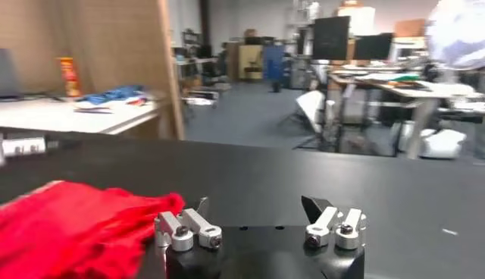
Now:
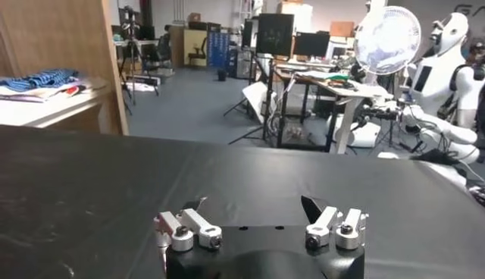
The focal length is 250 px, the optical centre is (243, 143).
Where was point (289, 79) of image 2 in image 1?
[346, 84]
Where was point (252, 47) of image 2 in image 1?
[306, 55]
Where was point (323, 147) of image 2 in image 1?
[389, 156]
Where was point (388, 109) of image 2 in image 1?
[472, 111]
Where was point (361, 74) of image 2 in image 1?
[433, 74]
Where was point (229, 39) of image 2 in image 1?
[284, 50]
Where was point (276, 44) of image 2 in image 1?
[332, 48]
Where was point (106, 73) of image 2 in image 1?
[166, 87]
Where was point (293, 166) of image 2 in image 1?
[348, 171]
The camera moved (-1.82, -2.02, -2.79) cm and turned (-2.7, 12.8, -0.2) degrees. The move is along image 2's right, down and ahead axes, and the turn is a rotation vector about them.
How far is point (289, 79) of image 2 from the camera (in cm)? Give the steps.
In image 1: (346, 84)
Lens distortion: small
With the camera's turn undone = (346, 84) rotated by (2.7, -12.8, 0.2) degrees = (286, 76)
Parallax in x = 286 - 289 = -3 px, too small to triangulate
Depth ≈ 211.6 cm
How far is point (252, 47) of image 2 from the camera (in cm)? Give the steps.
In image 1: (306, 55)
Lens distortion: small
With the camera's turn undone = (306, 55) rotated by (2.7, -12.8, 0.2) degrees = (250, 45)
Parallax in x = 250 - 252 = -2 px, too small to triangulate
Depth ≈ 284.1 cm
